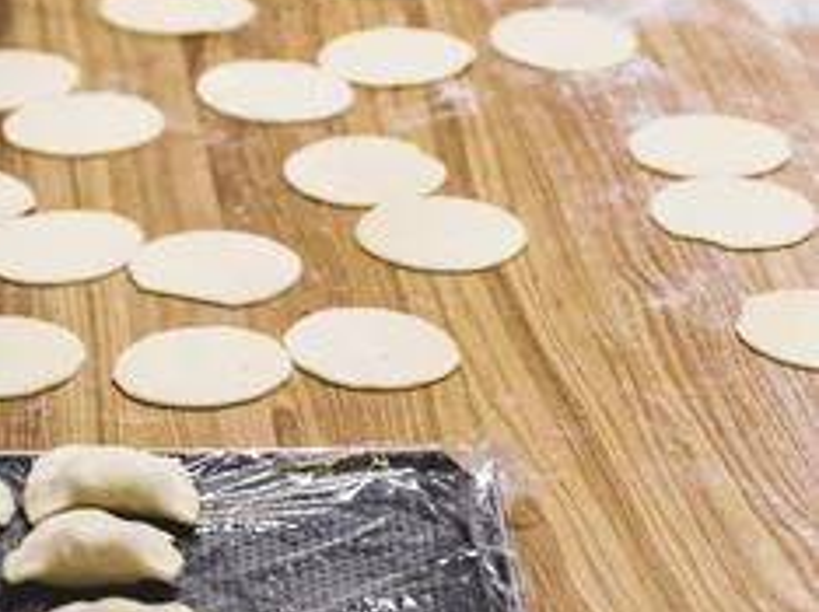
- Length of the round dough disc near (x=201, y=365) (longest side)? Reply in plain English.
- Probably 0.3 feet.
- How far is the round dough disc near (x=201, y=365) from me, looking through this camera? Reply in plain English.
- 5.7 feet or so.
